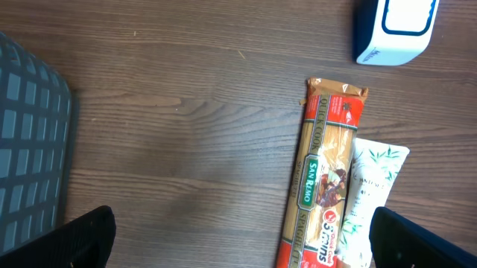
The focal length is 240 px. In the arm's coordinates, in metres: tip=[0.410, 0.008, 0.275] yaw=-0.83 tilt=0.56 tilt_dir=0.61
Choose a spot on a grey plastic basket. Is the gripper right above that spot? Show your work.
Grey plastic basket: at (37, 101)
Going straight down, the gripper lands at: (222, 174)
Gap right in the picture ≈ -0.214 m
Gap up in the picture ≈ 0.086 m
Picture right, in the arm's axes = (cos(yaw), sin(yaw)) = (cos(-0.83), sin(-0.83)) = (0.675, -0.738)
Picture up, in the arm's axes = (-sin(yaw), cos(yaw)) = (0.738, 0.675)
Move = gap right · picture right + gap up · picture up = -0.214 · (0.675, -0.738) + 0.086 · (0.738, 0.675) = (-0.081, 0.216) m
Goal = tip + move = (0.410, 0.008) + (-0.081, 0.216) = (0.329, 0.224) m
Length of the move = √((-0.081)² + 0.216²) = 0.231 m
Lined up (within 0.02 m)? 0.231 ≥ 0.02, so no
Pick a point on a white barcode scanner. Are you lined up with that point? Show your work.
White barcode scanner: at (393, 24)
Going straight down, the gripper lands at: (222, 174)
Gap right in the picture ≈ 0.239 m
Gap up in the picture ≈ 0.221 m
Picture right, in the arm's axes = (cos(yaw), sin(yaw)) = (cos(-0.83), sin(-0.83)) = (0.675, -0.738)
Picture up, in the arm's axes = (-sin(yaw), cos(yaw)) = (0.738, 0.675)
Move = gap right · picture right + gap up · picture up = 0.239 · (0.675, -0.738) + 0.221 · (0.738, 0.675) = (0.324, -0.027) m
Goal = tip + move = (0.410, 0.008) + (0.324, -0.027) = (0.734, -0.019) m
Length of the move = √(0.324² + (-0.027)²) = 0.325 m
Lined up (within 0.02 m)? 0.325 ≥ 0.02, so no
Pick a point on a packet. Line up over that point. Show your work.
Packet: at (335, 104)
Going straight down, the gripper lands at: (222, 174)
Gap right in the picture ≈ 0.164 m
Gap up in the picture ≈ 0.108 m
Picture right, in the arm's axes = (cos(yaw), sin(yaw)) = (cos(-0.83), sin(-0.83)) = (0.675, -0.738)
Picture up, in the arm's axes = (-sin(yaw), cos(yaw)) = (0.738, 0.675)
Move = gap right · picture right + gap up · picture up = 0.164 · (0.675, -0.738) + 0.108 · (0.738, 0.675) = (0.190, -0.048) m
Goal = tip + move = (0.410, 0.008) + (0.190, -0.048) = (0.600, -0.040) m
Length of the move = √(0.190² + (-0.048)²) = 0.196 m
Lined up already (within 0.02 m)? 0.196 ≥ 0.02, so no
